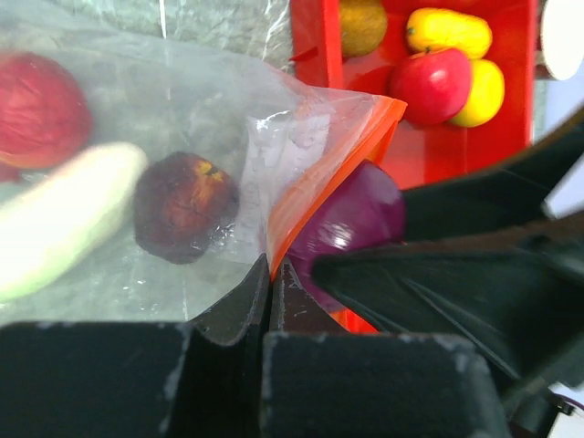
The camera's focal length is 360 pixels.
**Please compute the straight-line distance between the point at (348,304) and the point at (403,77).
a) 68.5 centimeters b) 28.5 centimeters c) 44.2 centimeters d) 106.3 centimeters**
b

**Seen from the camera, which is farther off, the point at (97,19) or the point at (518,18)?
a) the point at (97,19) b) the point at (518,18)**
b

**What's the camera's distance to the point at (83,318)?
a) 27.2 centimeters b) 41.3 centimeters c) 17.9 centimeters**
a

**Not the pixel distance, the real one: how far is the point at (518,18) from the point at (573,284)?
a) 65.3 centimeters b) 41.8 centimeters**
b

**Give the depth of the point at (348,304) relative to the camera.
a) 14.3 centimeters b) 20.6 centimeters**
a

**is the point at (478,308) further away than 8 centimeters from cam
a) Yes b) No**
a

